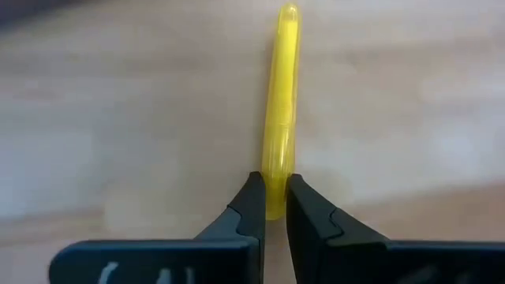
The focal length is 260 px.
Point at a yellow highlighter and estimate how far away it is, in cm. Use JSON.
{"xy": [278, 158], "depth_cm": 9.0}
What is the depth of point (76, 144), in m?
0.089
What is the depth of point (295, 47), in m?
0.090
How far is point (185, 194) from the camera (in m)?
0.088
